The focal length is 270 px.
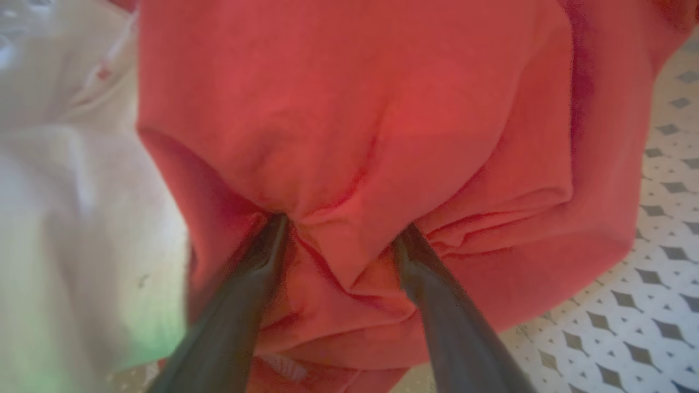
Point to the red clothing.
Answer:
(354, 108)

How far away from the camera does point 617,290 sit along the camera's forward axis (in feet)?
0.66

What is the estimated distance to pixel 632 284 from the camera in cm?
19.7

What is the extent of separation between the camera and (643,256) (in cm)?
19.0

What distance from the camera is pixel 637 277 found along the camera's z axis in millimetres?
195

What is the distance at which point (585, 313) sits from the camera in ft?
0.67
